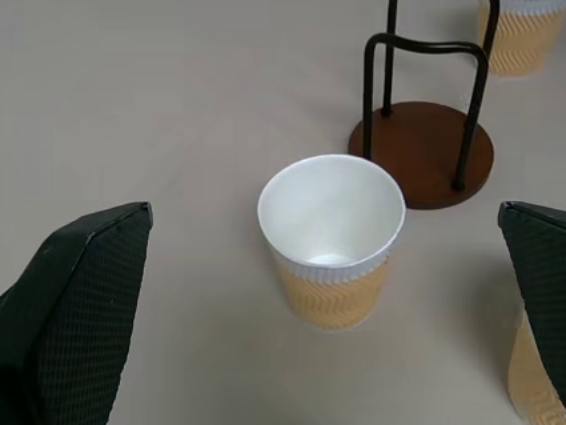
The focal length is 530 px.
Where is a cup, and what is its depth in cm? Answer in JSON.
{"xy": [329, 211], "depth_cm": 29.7}
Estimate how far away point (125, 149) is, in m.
0.444
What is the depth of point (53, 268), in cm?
7.0
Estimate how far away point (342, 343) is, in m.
0.310
